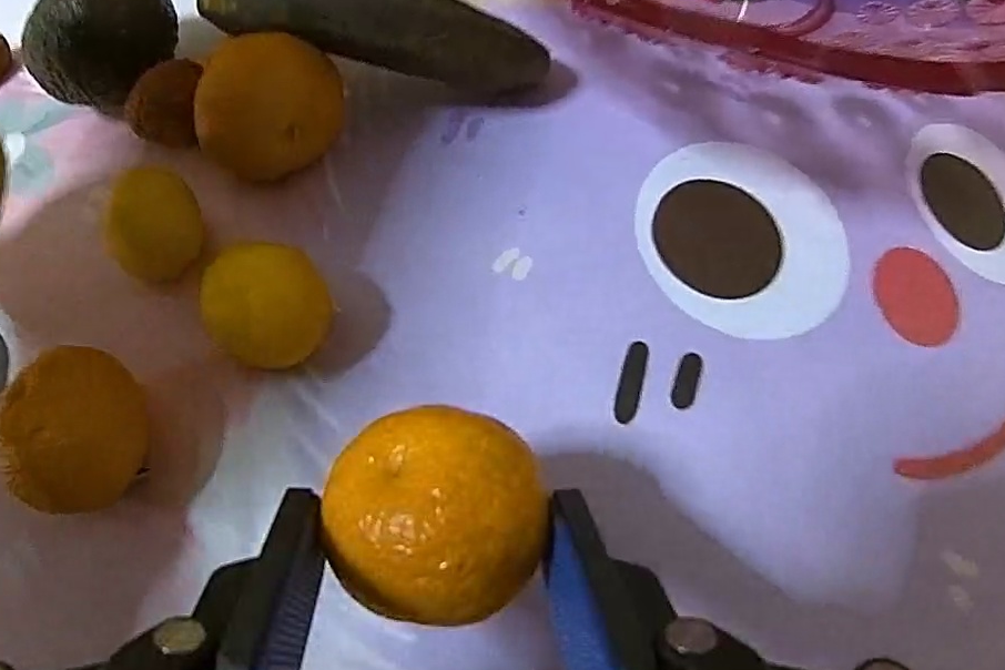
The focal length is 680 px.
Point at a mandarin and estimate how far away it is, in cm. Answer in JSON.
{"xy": [436, 516], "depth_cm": 10.3}
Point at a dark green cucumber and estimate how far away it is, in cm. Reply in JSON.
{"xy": [375, 28], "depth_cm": 18.0}
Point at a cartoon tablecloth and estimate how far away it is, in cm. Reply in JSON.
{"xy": [763, 433], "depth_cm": 15.8}
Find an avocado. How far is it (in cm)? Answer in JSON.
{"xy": [100, 33], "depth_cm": 19.9}
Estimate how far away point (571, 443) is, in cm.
16.4
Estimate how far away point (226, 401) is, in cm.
18.0
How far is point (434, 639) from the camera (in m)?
0.148
